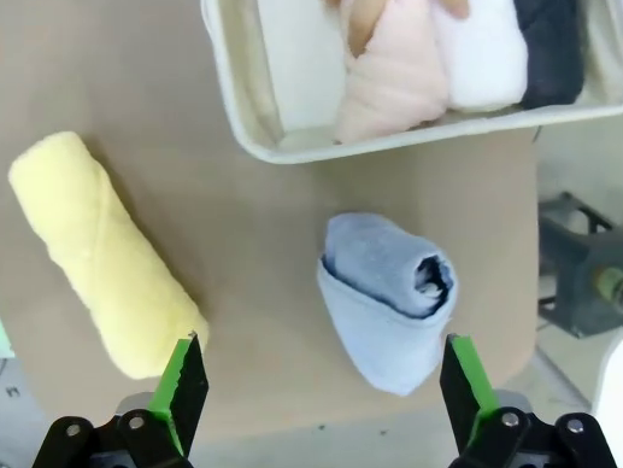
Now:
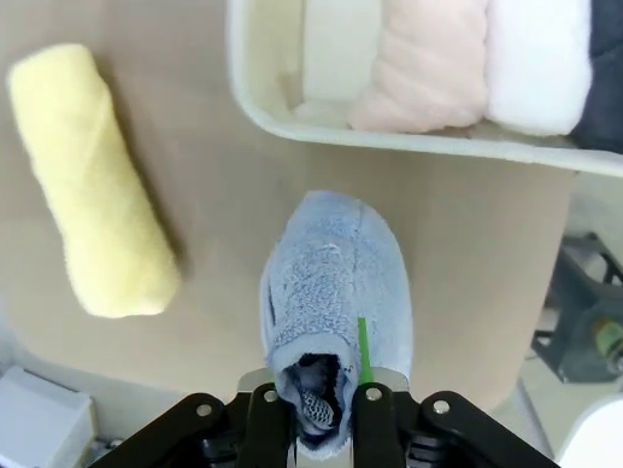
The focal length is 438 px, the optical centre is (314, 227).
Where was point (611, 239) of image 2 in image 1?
[585, 193]
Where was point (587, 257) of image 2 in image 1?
[567, 216]
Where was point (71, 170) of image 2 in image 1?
[89, 246]
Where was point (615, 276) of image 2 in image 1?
[598, 225]
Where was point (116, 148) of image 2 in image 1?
[124, 218]
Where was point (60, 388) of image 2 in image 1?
out of view
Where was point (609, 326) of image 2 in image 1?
[606, 271]
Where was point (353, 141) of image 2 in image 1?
[348, 152]
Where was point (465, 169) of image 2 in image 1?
[437, 158]
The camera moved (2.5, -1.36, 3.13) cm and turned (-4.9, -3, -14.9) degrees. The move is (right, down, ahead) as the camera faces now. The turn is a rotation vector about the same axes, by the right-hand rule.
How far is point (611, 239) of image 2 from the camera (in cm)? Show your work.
Same point in image 1: (585, 193)
Lens distortion: too large to triangulate
Estimated depth ≈ 127.7 cm
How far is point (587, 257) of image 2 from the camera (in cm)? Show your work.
Same point in image 1: (567, 216)
Lens distortion: too large to triangulate
Estimated depth ≈ 125.0 cm
